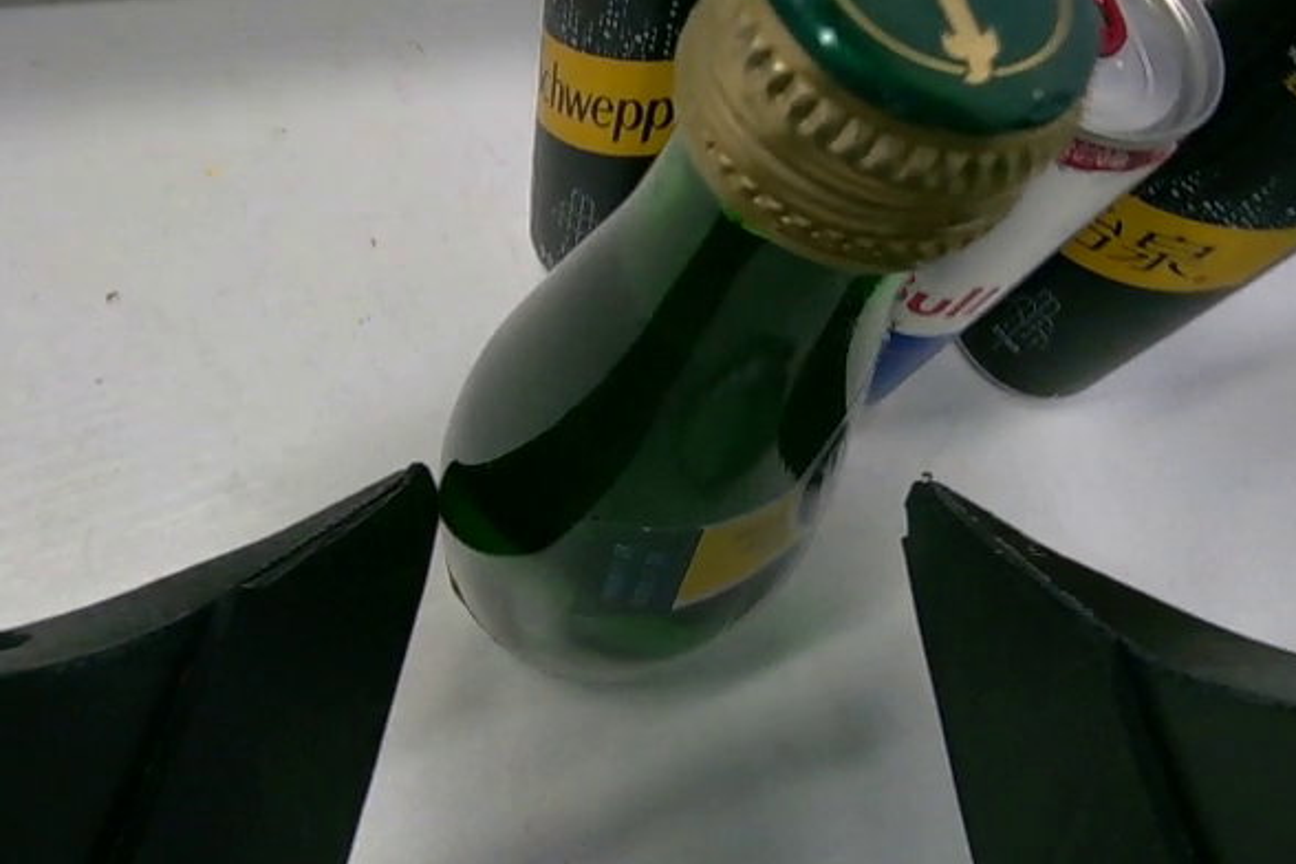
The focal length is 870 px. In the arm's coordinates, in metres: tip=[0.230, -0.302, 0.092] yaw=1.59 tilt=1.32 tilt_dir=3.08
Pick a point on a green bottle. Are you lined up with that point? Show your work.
Green bottle: at (697, 322)
Going straight down, the gripper lands at: (592, 587)
Error right in the image: about -0.014 m, ignoring height (the point only appears right of the landing spot because of the viewpoint)
Error up in the image: about -0.004 m
Image right, in the arm's axes = (cos(yaw), sin(yaw)) = (cos(1.59), sin(1.59)) = (-0.019, 1.000)
Image up, in the arm's axes = (-sin(yaw), cos(yaw)) = (-1.000, -0.019)
Move = error right * image right + error up * image up = -0.014 * (-0.019, 1.000) + (-0.004) * (-1.000, -0.019) = (0.004, -0.014) m
Target = tip + move = (0.230, -0.302) + (0.004, -0.014) = (0.234, -0.316) m
Distance to move = sqrt(0.004^2 + (-0.014)^2) = 0.015 m
Lined up (within 0.02 m)? 0.015 < 0.02, so yes
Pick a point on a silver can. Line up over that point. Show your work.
Silver can: at (1158, 80)
Going straight down, the gripper lands at: (592, 587)
Error right in the image: about 0.068 m
Error up in the image: about 0.063 m
Image right, in the arm's axes = (cos(yaw), sin(yaw)) = (cos(1.59), sin(1.59)) = (-0.019, 1.000)
Image up, in the arm's axes = (-sin(yaw), cos(yaw)) = (-1.000, -0.019)
Move = error right * image right + error up * image up = 0.068 * (-0.019, 1.000) + 0.063 * (-1.000, -0.019) = (-0.064, 0.067) m
Target = tip + move = (0.230, -0.302) + (-0.064, 0.067) = (0.166, -0.235) m
Distance to move = sqrt((-0.064)^2 + 0.067^2) = 0.093 m
Lined up already (within 0.02 m)? 0.093 >= 0.02, so no
